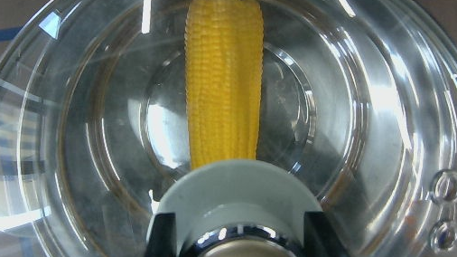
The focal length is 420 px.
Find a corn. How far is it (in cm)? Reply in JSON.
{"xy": [225, 26], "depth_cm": 25.6}
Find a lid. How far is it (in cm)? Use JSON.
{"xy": [375, 116], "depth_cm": 27.0}
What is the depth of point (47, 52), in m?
0.205
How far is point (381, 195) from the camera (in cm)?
26.0
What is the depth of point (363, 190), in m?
0.282
